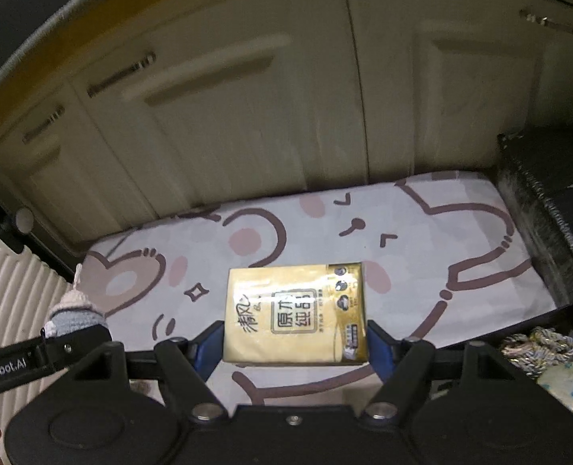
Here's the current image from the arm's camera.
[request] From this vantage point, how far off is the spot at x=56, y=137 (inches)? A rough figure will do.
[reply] 13 inches.
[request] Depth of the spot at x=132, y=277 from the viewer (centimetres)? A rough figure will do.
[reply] 42 centimetres.
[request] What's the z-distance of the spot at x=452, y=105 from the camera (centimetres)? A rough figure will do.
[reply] 32 centimetres.
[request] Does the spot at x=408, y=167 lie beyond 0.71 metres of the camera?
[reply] No.
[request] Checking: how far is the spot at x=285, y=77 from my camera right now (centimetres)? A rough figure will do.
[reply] 31 centimetres.
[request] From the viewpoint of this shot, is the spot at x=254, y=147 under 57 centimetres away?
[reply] Yes.
